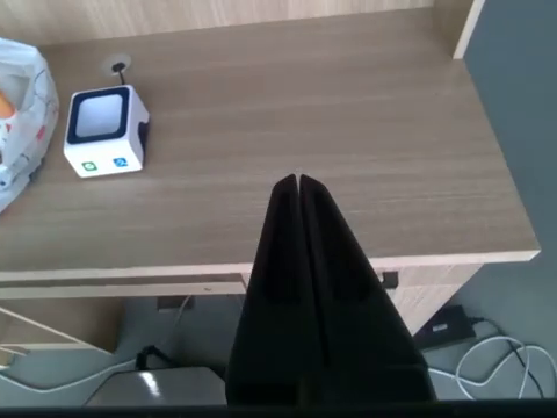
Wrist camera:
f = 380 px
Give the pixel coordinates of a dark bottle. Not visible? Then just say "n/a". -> n/a
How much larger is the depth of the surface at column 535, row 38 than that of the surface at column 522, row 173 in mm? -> Estimated 396 millimetres.
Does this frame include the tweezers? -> No.
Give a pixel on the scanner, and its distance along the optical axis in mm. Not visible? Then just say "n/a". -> column 103, row 131, 501 millimetres
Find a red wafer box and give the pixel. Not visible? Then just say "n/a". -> n/a
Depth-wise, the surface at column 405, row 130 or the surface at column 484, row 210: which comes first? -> The nearer one is the surface at column 484, row 210.
